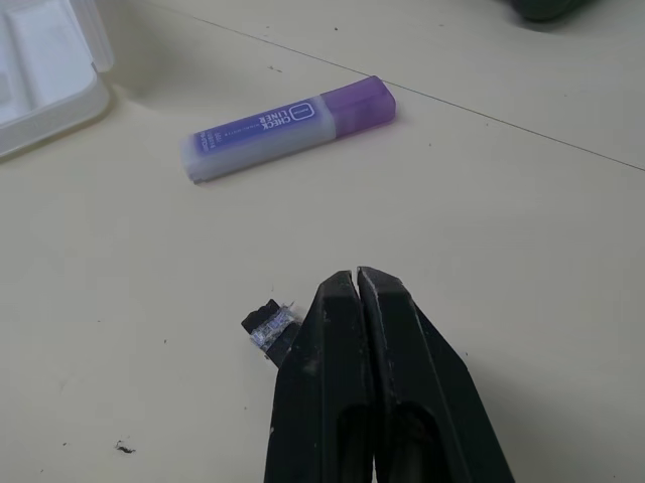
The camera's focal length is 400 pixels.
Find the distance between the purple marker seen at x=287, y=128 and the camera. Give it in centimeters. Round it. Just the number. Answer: 21
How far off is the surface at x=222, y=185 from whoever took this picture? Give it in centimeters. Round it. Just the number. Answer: 22
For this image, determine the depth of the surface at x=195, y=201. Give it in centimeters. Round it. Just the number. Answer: 21
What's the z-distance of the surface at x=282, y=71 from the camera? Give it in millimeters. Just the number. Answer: 269
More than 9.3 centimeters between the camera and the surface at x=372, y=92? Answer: Yes.
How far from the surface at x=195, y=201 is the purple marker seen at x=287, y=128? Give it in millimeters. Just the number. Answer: 63
